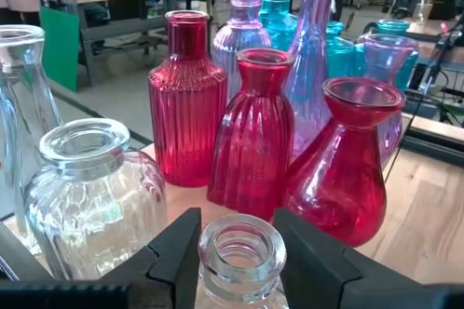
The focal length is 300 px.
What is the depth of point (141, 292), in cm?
4.0
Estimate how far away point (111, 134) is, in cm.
12.9
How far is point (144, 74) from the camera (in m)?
3.472
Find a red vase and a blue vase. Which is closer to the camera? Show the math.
Red vase: at (188, 79), depth ≈ 20.9 cm
Blue vase: at (279, 22), depth ≈ 35.5 cm
Depths: 20.9 < 35.5
Closer to the camera: red vase
